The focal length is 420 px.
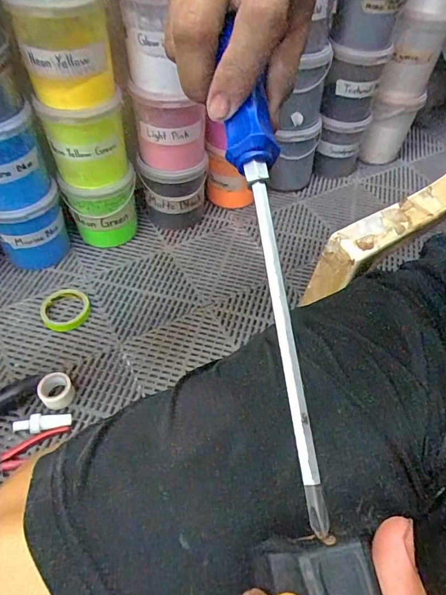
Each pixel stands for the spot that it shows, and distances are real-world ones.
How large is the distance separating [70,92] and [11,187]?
215mm

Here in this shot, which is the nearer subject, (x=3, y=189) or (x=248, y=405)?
(x=248, y=405)

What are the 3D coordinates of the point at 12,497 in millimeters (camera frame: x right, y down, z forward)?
(-98, 93, 203)

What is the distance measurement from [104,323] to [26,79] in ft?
1.511

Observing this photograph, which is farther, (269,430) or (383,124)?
(383,124)

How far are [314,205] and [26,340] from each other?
29.97 inches

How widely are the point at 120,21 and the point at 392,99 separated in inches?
27.66

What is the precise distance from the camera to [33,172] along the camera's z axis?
32.11 inches

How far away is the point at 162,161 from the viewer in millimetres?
913

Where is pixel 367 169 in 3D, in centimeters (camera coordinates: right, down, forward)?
(42.2, -37.4, 121.4)

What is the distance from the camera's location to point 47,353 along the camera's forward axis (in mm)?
833

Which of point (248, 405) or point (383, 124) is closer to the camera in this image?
point (248, 405)

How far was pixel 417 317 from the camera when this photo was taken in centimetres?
31.9

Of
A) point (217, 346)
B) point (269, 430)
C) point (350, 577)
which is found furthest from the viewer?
point (217, 346)

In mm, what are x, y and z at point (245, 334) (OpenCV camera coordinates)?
(47, 76, 876)

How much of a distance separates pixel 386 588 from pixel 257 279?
83.3cm

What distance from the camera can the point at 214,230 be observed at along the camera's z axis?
3.461 ft

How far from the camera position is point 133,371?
815 millimetres

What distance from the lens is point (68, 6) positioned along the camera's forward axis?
2.180 ft

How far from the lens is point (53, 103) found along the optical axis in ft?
2.454

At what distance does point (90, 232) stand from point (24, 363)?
0.326 meters

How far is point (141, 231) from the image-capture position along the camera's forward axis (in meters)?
1.030

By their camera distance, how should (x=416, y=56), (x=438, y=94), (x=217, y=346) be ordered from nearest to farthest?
(x=217, y=346)
(x=416, y=56)
(x=438, y=94)
